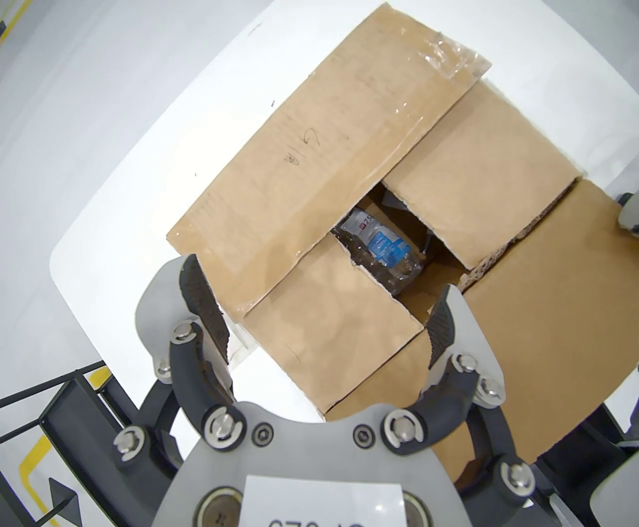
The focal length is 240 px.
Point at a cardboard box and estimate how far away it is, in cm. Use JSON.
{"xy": [555, 304], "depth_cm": 17.4}
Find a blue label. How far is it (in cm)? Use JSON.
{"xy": [387, 251], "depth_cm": 30.6}
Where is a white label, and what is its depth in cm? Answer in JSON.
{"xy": [273, 502], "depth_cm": 4.5}
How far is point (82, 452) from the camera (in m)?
0.831
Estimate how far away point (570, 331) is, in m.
0.170
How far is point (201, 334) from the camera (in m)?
0.089
